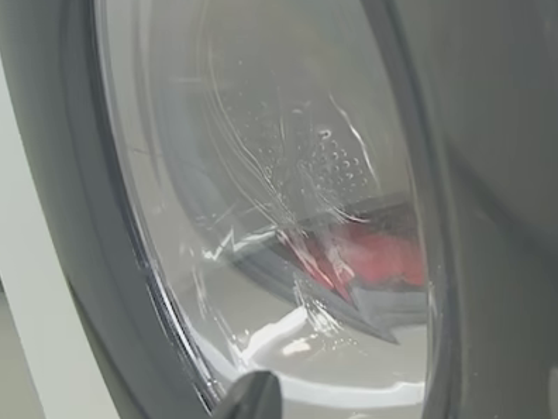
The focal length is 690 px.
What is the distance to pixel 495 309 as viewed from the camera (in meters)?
0.132

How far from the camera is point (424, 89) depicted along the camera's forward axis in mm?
130

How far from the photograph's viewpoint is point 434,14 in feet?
0.399

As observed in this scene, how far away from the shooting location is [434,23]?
0.122 meters

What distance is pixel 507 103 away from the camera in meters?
0.114

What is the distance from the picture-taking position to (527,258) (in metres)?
0.120
